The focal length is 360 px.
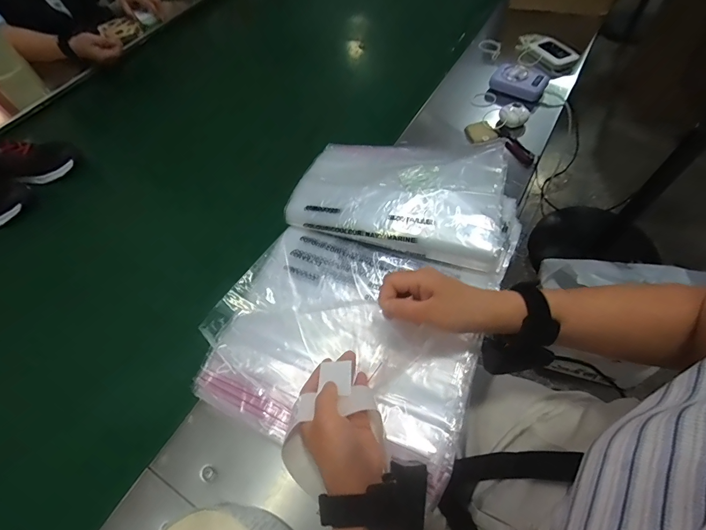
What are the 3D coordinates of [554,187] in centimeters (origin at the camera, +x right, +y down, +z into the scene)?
(78.7, -30.2, 140.0)

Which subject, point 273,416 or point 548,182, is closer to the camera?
point 273,416

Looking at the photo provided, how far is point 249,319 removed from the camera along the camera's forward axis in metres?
0.440

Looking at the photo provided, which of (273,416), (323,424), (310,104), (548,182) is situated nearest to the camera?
(323,424)

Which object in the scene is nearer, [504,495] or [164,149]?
[504,495]

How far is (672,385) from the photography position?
0.825 ft

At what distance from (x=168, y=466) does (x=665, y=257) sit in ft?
5.251

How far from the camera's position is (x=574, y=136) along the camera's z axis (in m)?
1.432

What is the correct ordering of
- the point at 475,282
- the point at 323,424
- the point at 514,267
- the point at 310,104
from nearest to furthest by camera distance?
the point at 323,424 → the point at 475,282 → the point at 310,104 → the point at 514,267

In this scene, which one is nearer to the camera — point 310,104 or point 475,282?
point 475,282

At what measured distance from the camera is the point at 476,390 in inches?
20.40

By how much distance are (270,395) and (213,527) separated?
0.404ft

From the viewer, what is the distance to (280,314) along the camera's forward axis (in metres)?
0.445

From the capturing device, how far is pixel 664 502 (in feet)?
0.673

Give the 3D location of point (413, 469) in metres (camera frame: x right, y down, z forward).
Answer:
(0.058, 0.195, 0.343)

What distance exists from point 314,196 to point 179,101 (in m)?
1.048

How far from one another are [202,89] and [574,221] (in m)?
1.381

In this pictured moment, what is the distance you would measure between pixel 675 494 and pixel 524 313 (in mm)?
162

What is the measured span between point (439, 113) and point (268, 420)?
0.678 metres

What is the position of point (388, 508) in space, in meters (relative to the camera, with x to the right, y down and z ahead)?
(0.031, 0.214, 0.316)

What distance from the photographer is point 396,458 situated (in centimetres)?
36.6

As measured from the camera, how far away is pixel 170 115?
4.170ft

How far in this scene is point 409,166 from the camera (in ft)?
1.653
